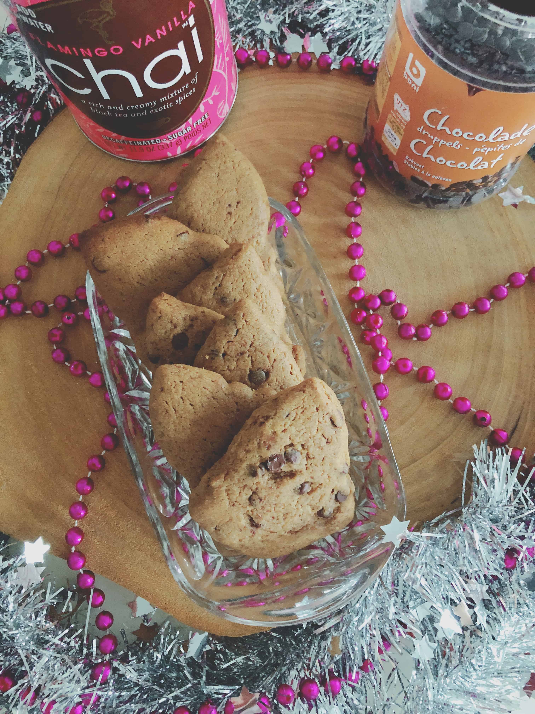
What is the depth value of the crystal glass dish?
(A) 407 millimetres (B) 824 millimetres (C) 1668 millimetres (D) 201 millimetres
A
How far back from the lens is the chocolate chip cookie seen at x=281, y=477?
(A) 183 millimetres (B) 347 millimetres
B
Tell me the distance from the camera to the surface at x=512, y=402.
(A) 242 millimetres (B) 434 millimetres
B
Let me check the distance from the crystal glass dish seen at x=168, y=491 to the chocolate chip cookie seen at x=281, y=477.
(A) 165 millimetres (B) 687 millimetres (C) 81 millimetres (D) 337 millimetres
C
